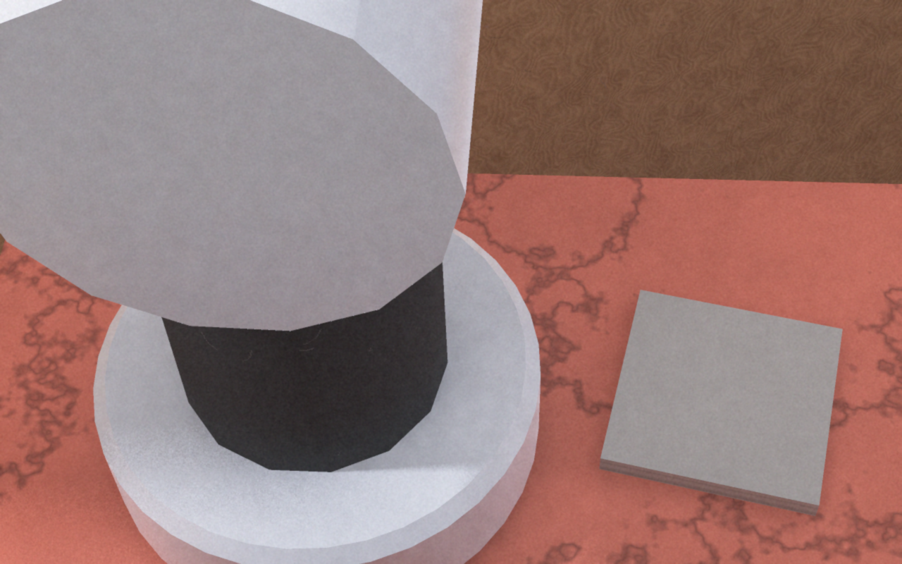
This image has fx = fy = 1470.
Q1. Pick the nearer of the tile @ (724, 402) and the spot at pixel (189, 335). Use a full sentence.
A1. Of the tile @ (724, 402) and the spot at pixel (189, 335), the shallower in depth is the spot at pixel (189, 335).

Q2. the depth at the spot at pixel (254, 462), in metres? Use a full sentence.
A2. The spot at pixel (254, 462) lies at roughly 0.382 metres from the camera.

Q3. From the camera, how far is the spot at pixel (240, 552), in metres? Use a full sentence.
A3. From the lens, the spot at pixel (240, 552) is about 0.369 metres away.

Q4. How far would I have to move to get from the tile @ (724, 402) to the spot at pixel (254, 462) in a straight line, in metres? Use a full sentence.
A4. The distance separating the tile @ (724, 402) and the spot at pixel (254, 462) is roughly 0.137 metres.

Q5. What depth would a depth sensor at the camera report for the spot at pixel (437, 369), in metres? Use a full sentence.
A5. The spot at pixel (437, 369) is at a depth of 0.387 metres.

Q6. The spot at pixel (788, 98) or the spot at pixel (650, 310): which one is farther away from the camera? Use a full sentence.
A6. Comparing the spot at pixel (650, 310) and the spot at pixel (788, 98), the more distant object is the spot at pixel (788, 98).

